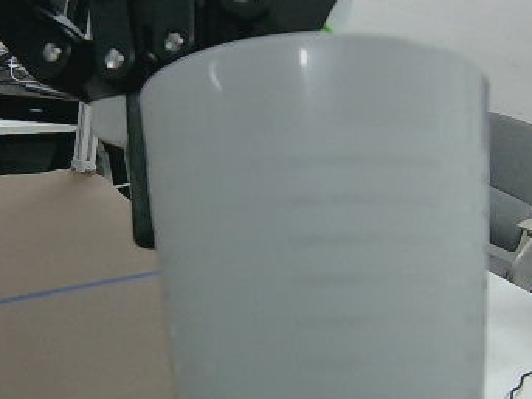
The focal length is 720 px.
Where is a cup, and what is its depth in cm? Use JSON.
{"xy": [318, 165], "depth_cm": 12.4}
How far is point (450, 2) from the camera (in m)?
2.935
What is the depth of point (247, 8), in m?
0.167
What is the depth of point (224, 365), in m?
0.131
